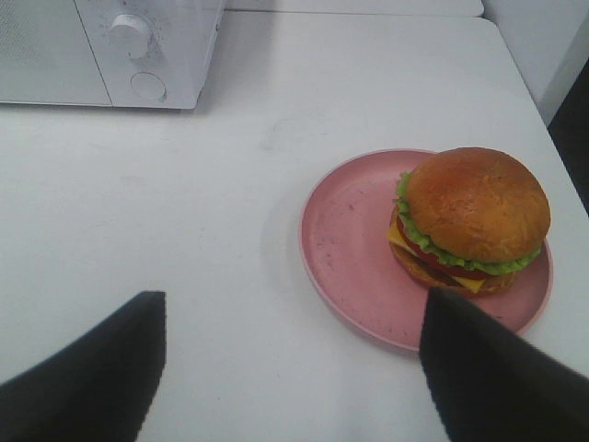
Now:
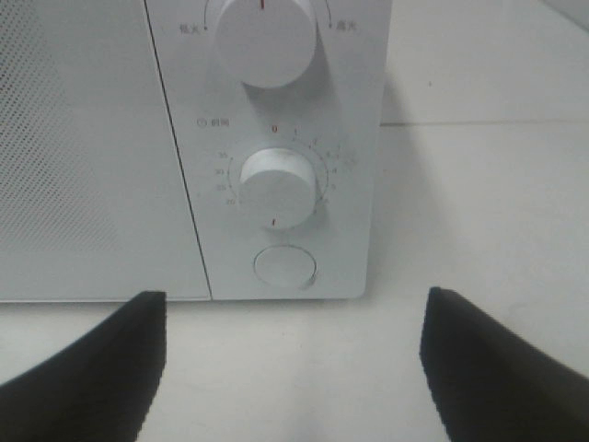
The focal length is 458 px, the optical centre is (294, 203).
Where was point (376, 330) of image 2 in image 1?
[204, 127]
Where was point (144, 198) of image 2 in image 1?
[64, 39]
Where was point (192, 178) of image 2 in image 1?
[88, 29]
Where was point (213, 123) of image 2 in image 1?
out of view
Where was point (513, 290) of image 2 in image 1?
[288, 113]
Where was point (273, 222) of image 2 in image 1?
[129, 54]
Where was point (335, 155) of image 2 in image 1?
[158, 20]
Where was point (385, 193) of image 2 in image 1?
[240, 58]
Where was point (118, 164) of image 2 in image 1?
[48, 19]
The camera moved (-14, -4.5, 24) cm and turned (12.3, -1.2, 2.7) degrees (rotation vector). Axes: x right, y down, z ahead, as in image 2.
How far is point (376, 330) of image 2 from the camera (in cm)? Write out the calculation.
Same point in image 1: (204, 127)
Lens distortion: small
Corrected for the turn = (204, 127) rotated by (-12.3, 1.2, -2.7) degrees = (214, 230)
Shift in x = 214 − 376 = -162 px
Pixels from centre = 214 − 294 = -80 px
Depth = (focal length × move right − pixels from centre × move ahead) ÷ shift = (458 × (-14) − (-80) × 24) ÷ (-162) = (-6412 − (-1920)) ÷ (-162) = -4492 ÷ (-162) = 27.7 cm
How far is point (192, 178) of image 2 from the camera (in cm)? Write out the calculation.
Same point in image 1: (88, 29)
Lens distortion: small
Corrected for the turn = (88, 29) rotated by (-12.3, 1.2, -2.7) degrees = (105, 144)
Shift in x = 105 − 192 = -87 px
Pixels from centre = 105 − 294 = -189 px
Depth = (focal length × move right − pixels from centre × move ahead) ÷ shift = (458 × (-14) − (-189) × 24) ÷ (-87) = (-6412 − (-4536)) ÷ (-87) = -1876 ÷ (-87) = 21.6 cm
